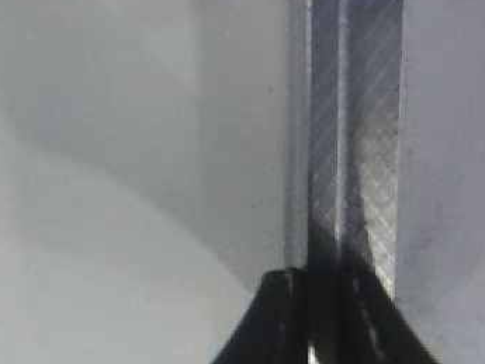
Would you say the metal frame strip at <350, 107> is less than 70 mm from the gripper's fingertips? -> yes
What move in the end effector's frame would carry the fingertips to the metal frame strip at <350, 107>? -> right 5 mm, up 39 mm, forward 14 mm
